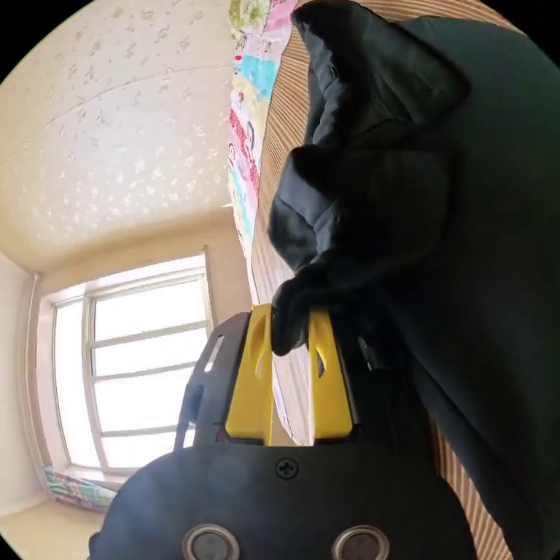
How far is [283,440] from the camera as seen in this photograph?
1221 millimetres

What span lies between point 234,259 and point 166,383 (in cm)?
118.8

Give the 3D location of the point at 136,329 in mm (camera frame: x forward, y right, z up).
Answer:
(1568, -1325, -404)

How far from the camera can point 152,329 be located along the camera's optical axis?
1.584 metres

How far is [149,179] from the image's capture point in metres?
1.190

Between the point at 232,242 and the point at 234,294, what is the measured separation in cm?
47.6

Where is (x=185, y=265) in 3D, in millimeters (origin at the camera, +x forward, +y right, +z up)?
(1737, -849, 146)

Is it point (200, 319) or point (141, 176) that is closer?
point (141, 176)

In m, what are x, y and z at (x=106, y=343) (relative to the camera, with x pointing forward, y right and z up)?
(1.450, -1.650, -0.521)

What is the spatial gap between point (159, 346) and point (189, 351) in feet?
0.962

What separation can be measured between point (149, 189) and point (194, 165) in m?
0.380

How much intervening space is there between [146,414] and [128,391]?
0.259 m

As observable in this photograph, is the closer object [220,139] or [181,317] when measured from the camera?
[220,139]

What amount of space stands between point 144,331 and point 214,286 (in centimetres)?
79.0

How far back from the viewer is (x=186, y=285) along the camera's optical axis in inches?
70.83

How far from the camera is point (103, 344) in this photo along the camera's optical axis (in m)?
1.442

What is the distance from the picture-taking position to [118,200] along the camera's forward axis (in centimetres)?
121.4

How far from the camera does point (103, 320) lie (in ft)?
5.109

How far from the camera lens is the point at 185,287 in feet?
5.869

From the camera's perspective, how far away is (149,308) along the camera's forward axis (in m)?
1.663

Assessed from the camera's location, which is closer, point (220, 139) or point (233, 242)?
point (220, 139)
